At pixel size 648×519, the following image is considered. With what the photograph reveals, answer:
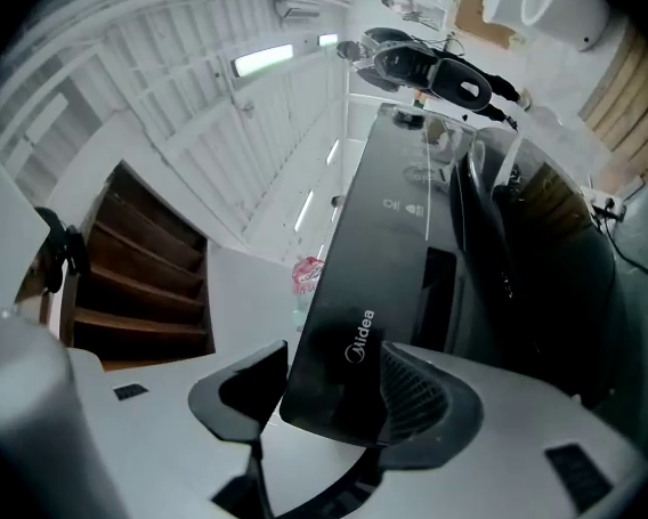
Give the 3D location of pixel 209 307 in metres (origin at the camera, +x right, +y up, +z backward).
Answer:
(-1.216, -0.510, -1.612)

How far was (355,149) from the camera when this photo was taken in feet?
18.514

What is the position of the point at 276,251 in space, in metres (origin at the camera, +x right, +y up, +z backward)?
(-1.099, 0.184, -3.930)

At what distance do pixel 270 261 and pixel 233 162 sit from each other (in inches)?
58.02

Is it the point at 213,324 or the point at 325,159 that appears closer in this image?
the point at 213,324

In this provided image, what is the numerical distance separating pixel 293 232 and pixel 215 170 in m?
2.790

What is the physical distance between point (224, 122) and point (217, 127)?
0.125 metres

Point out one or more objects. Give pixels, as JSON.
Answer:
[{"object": "white logo", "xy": [356, 354]}]

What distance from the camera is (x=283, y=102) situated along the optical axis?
2.377 meters

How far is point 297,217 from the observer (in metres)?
4.485

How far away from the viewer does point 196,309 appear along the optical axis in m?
1.456

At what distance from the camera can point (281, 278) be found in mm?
1814

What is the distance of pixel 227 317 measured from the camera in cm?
159.8

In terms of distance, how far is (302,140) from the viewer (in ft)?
11.364

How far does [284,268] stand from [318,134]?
427.5 cm

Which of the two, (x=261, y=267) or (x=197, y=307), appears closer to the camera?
(x=197, y=307)

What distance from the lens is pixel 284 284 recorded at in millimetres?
1787

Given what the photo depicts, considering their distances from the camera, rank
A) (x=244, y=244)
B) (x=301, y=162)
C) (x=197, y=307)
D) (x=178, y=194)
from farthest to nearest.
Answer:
(x=301, y=162), (x=244, y=244), (x=197, y=307), (x=178, y=194)
